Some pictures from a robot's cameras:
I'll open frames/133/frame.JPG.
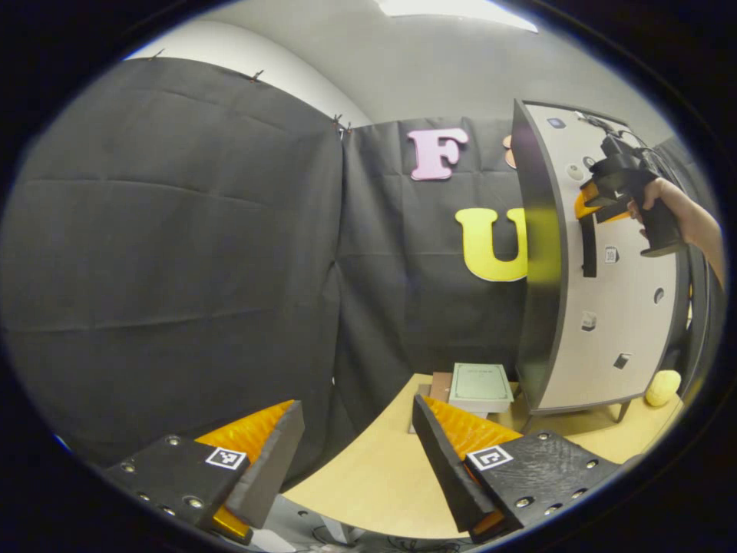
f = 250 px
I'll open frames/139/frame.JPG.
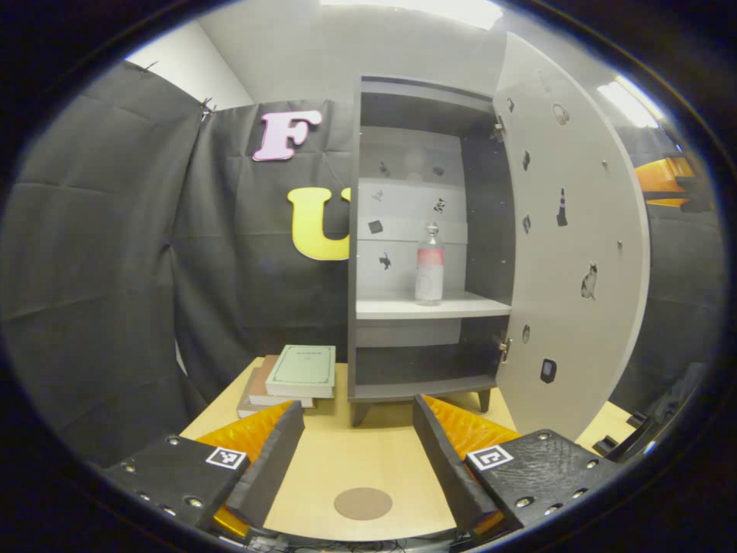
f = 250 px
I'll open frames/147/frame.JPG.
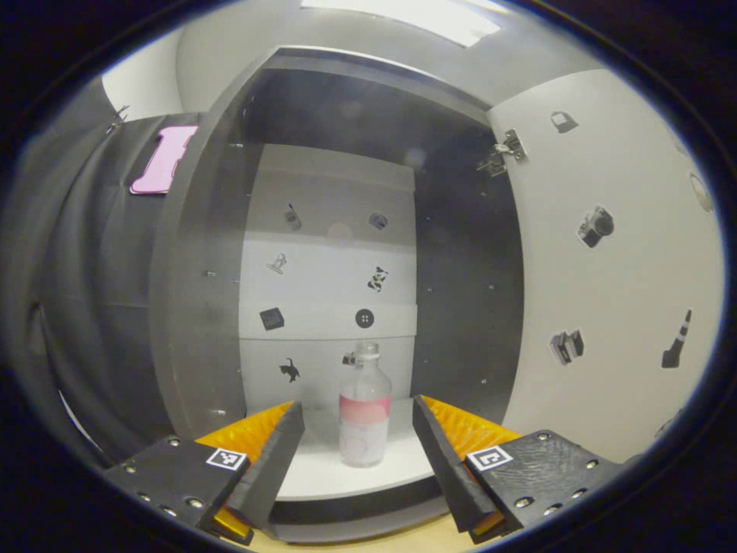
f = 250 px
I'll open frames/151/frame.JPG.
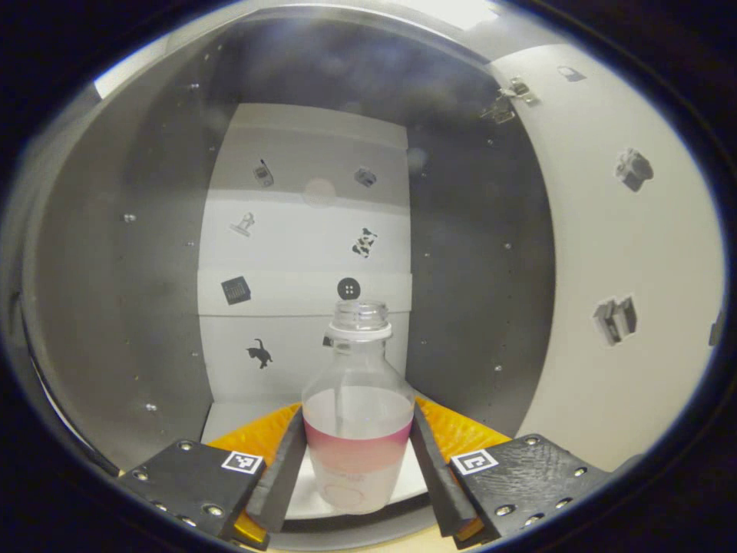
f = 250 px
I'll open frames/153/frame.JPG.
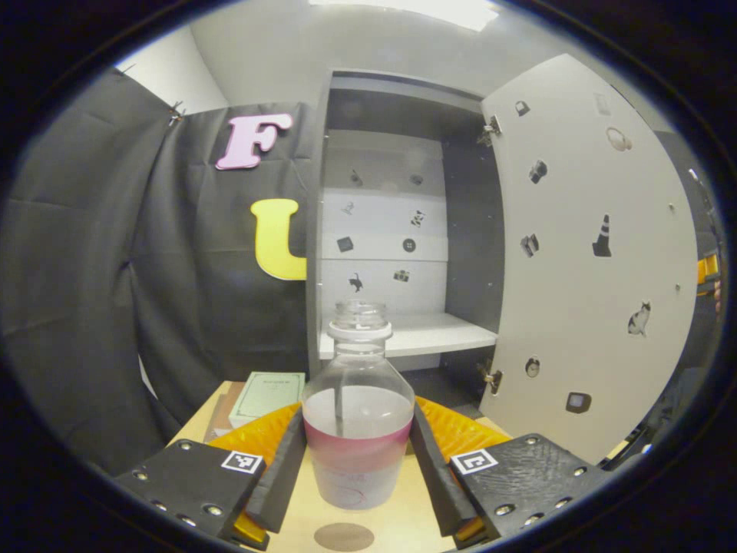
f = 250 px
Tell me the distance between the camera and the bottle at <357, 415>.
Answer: 95 mm
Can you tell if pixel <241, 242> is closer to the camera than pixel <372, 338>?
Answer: no
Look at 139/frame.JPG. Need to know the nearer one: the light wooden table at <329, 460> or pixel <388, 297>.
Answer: the light wooden table at <329, 460>
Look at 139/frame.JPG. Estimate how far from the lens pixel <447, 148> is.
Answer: 735 mm
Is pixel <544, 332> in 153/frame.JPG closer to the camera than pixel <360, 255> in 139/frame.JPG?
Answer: yes
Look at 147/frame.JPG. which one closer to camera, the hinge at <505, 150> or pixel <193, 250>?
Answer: pixel <193, 250>
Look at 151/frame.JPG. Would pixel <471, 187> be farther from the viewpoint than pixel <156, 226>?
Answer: yes
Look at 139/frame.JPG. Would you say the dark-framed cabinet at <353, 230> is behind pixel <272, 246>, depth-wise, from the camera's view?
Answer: no
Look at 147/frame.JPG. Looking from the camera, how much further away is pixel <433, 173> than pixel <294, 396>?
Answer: 73 mm
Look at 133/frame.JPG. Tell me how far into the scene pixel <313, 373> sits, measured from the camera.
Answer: 852 mm
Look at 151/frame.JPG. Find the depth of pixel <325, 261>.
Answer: 391 mm
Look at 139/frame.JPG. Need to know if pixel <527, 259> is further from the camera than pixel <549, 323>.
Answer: yes
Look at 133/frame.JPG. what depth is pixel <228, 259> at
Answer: 629 mm
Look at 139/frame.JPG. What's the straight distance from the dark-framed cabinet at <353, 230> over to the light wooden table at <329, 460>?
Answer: 544 mm
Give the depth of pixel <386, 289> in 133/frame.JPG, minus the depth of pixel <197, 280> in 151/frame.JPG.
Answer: 691 mm
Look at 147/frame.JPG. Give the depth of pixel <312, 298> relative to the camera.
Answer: 452 mm
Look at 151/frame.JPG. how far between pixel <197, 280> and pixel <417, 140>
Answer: 495 mm
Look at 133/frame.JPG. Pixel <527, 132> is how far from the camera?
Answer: 427 mm
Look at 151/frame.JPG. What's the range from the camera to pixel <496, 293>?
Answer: 274 mm
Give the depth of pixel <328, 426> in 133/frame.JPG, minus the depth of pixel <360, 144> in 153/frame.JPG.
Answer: 240 mm
